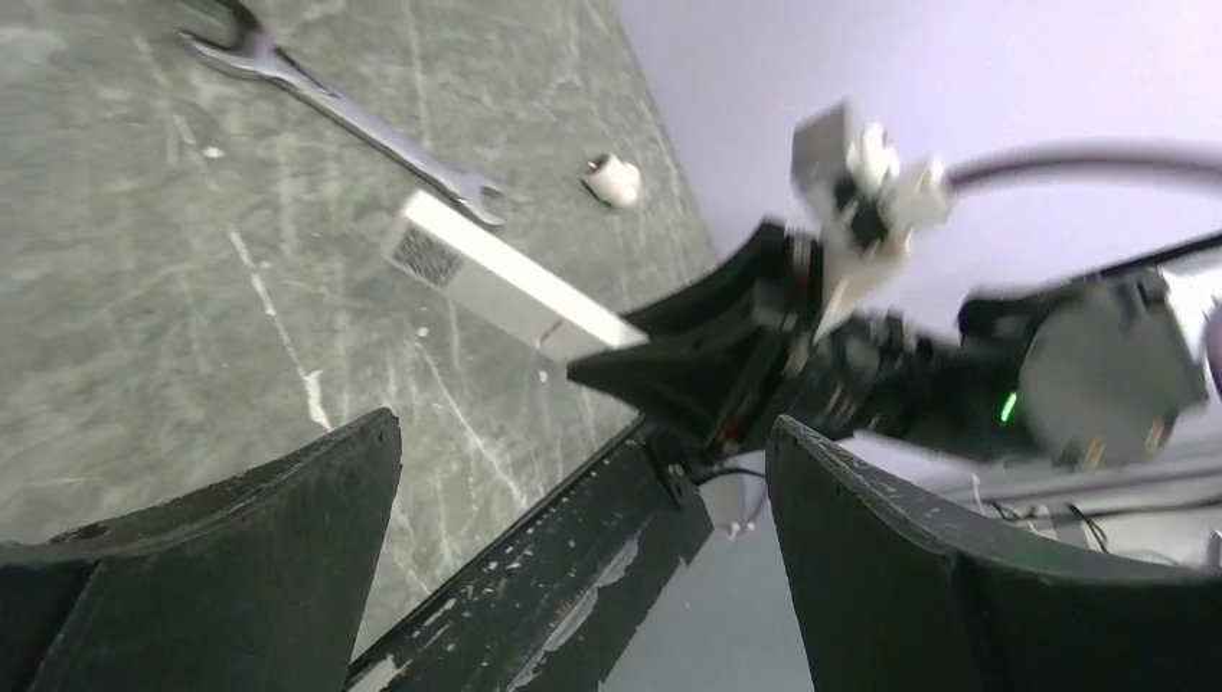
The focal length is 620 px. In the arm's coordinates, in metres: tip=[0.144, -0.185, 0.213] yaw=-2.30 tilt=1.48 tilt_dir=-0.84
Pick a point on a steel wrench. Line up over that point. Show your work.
Steel wrench: pixel (252, 58)
Going straight down, the gripper lands at: (210, 544)
Error right in the picture ≈ -0.063 m, ignoring height (the point only appears right of the landing spot because of the viewpoint)
Error up in the picture ≈ 0.246 m
Picture right, in the arm's axes = (cos(yaw), sin(yaw)) = (cos(-2.30), sin(-2.30)) = (-0.666, -0.746)
Picture up, in the arm's axes = (-sin(yaw), cos(yaw)) = (0.746, -0.666)
Move = error right × picture right + error up × picture up = -0.063 × (-0.666, -0.746) + 0.246 × (0.746, -0.666) = (0.225, -0.117) m
Goal = tip + move = (0.144, -0.185) + (0.225, -0.117) = (0.369, -0.302) m
Distance to move = √(0.225² + (-0.117)²) = 0.254 m
Lined up already (within 0.02 m)? 0.254 ≥ 0.02, so no
